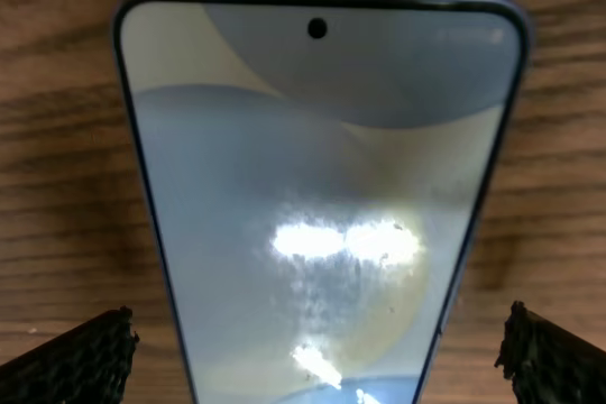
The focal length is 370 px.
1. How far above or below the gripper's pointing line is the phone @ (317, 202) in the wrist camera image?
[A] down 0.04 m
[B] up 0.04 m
[B]
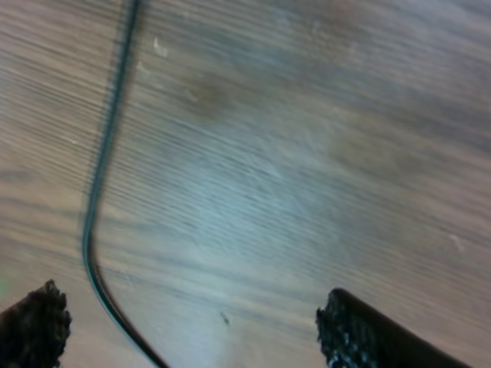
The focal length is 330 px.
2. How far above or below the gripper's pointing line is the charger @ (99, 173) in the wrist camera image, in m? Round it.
up 0.01 m
